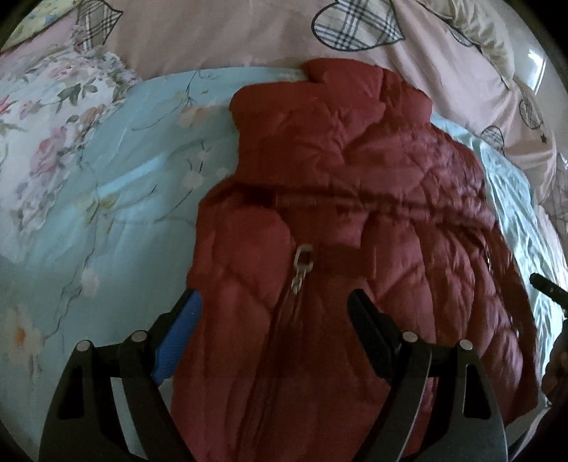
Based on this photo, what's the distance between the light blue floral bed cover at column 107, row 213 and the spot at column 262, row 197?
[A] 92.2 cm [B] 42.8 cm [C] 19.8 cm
[C]
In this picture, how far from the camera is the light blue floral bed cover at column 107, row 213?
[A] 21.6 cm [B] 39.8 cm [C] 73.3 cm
[A]
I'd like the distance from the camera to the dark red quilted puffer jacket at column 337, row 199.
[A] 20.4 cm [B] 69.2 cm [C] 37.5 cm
[A]
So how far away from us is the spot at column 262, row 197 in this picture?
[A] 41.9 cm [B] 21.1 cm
[B]
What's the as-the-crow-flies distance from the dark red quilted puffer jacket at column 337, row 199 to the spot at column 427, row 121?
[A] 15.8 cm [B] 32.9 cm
[B]
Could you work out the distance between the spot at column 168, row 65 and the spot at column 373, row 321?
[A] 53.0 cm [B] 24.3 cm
[A]
